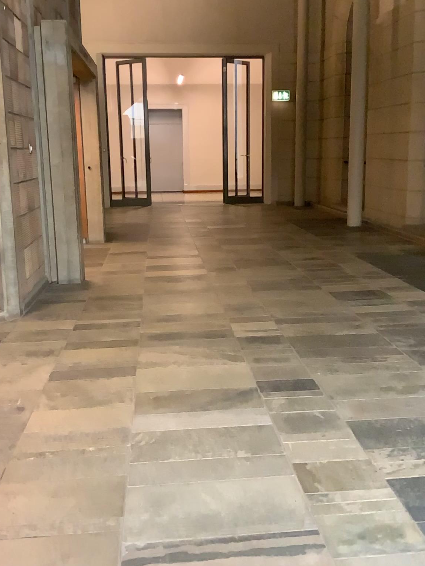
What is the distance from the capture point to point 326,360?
3265mm

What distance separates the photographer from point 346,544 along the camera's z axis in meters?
1.77

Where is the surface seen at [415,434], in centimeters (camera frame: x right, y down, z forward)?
(82, 61, 242)

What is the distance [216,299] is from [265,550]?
286 centimetres

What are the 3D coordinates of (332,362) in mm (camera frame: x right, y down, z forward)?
(650, 432, 3221)

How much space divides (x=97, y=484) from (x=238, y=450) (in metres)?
0.55

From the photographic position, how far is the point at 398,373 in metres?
3.06

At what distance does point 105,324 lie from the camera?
4.00m

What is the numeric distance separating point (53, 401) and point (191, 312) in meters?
1.57

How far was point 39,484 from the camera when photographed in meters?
2.11

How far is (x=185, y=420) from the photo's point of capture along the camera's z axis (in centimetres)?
258

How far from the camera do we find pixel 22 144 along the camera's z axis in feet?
14.5

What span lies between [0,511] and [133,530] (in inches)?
18.0

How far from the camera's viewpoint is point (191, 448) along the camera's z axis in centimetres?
235

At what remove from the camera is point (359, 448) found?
233cm

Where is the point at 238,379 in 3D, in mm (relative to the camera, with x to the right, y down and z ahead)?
(131, 489, 3024)
